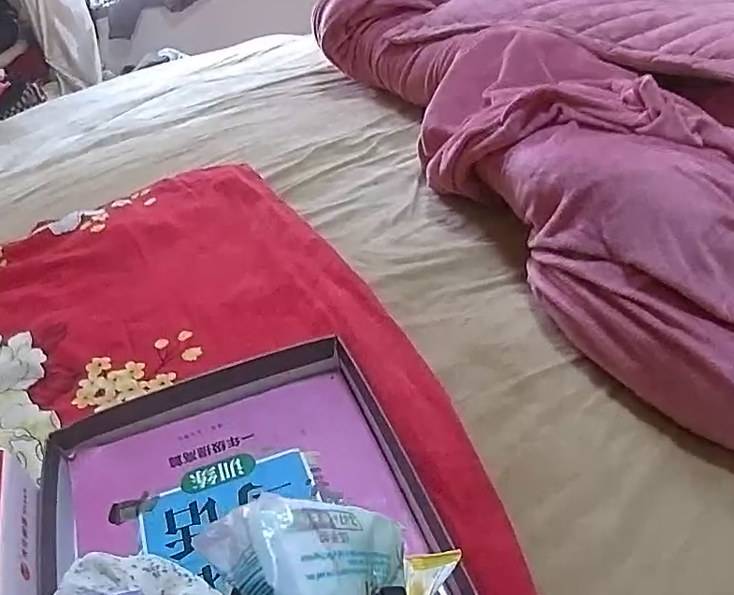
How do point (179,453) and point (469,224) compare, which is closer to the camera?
Between point (179,453) and point (469,224), the lens is nearest to point (179,453).
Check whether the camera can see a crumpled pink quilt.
Yes.
